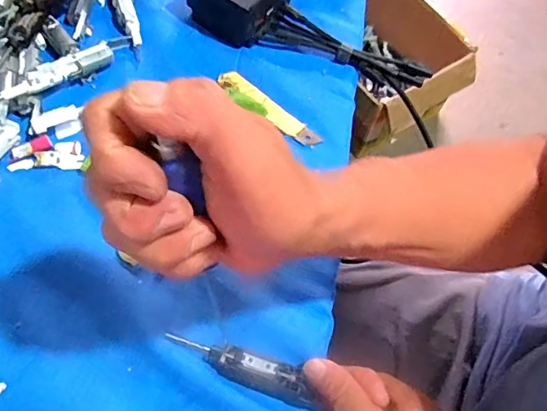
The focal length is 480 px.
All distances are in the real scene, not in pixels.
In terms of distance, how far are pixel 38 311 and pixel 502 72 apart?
4.679ft

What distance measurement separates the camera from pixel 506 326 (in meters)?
0.426

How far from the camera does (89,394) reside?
0.309 meters

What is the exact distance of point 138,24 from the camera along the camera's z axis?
0.463m

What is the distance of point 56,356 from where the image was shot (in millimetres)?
317

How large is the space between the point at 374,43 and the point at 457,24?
323 millimetres

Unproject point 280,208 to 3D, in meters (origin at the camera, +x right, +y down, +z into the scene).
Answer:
(0.003, 0.001, 0.192)

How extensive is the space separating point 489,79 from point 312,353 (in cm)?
129.8

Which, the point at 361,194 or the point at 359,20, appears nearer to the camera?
the point at 361,194

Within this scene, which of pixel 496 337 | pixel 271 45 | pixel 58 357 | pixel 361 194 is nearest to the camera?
pixel 361 194

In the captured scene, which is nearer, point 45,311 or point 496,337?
point 45,311

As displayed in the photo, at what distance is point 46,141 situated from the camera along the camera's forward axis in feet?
1.287

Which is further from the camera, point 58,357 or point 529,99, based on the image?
point 529,99

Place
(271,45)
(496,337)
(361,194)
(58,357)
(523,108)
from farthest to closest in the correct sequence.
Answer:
(523,108) > (271,45) > (496,337) > (58,357) > (361,194)

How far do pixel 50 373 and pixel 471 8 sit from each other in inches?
58.16

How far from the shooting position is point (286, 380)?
31.5 centimetres

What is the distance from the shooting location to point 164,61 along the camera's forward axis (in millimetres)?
448

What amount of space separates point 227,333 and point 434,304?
21.2 centimetres

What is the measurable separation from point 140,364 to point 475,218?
0.772ft

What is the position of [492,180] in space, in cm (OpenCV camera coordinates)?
(13.6, -1.5, 31.1)

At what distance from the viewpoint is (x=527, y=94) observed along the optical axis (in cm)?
141.9

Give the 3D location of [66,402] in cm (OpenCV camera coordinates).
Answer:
(-13.4, 12.8, 30.4)

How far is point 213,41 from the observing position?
47.4 centimetres
